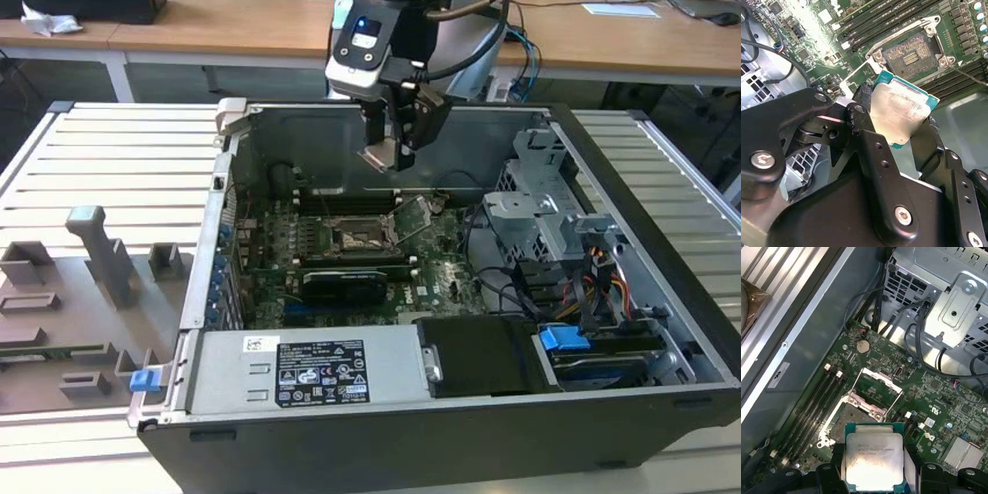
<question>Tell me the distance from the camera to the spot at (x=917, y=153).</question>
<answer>It's about 5.5 inches away.</answer>
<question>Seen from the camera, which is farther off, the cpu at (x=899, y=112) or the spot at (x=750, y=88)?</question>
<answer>I think the spot at (x=750, y=88).</answer>
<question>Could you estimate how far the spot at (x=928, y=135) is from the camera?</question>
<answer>5.3 inches.</answer>
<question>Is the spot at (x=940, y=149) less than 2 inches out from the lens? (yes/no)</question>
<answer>no</answer>
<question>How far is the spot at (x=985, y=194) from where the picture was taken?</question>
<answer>The camera is 3.8 inches from the spot at (x=985, y=194).</answer>
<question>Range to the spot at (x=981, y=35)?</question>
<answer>About 9.9 inches from the camera.</answer>
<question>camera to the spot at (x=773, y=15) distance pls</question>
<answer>Approximately 10.4 inches.</answer>
